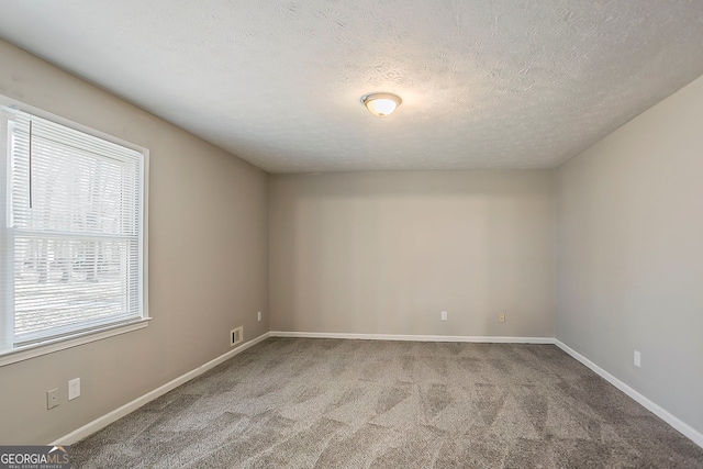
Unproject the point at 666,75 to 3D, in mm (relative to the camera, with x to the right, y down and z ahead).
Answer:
(1988, -1006, 2229)

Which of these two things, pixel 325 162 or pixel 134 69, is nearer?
pixel 134 69

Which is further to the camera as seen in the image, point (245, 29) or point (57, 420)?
point (57, 420)

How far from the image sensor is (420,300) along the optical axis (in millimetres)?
4992

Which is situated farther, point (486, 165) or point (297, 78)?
point (486, 165)

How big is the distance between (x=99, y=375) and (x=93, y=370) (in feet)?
0.20

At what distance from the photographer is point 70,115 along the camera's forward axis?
2.30m

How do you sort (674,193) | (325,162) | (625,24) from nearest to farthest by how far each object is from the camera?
(625,24)
(674,193)
(325,162)

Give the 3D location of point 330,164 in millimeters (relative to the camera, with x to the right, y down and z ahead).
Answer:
(-283, -930, 4668)

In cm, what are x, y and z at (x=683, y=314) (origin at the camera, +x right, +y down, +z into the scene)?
(232, 56, 246)

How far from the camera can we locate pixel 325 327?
16.9 ft

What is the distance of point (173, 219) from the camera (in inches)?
126

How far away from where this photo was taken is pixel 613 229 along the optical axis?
10.9ft

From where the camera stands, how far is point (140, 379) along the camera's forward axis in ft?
9.29

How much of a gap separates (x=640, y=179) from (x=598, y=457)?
7.10 ft

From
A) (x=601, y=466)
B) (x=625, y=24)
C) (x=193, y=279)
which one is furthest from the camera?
(x=193, y=279)

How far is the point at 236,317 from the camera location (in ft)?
14.2

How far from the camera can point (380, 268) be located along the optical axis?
5082 mm

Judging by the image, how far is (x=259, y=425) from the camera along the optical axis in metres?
2.55

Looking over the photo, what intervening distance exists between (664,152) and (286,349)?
13.9 ft

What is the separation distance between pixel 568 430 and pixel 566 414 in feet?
0.85

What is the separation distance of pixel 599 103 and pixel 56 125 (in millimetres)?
3765

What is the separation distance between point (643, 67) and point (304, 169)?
147 inches
